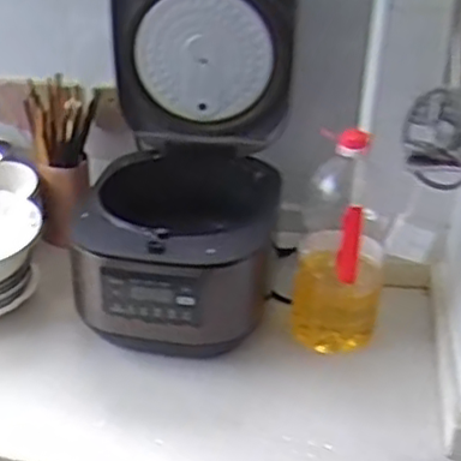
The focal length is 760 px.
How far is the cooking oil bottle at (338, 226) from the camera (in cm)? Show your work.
Edge pixels: (360, 129), (327, 353)
Physical span ≈ 29.1 cm
Apparent span = √((360 − 327)² + (353 − 129)²) = 226 px
Depth = focal length × physical span / apparent span = 760 × 29.1 / 226 = 97.9 cm
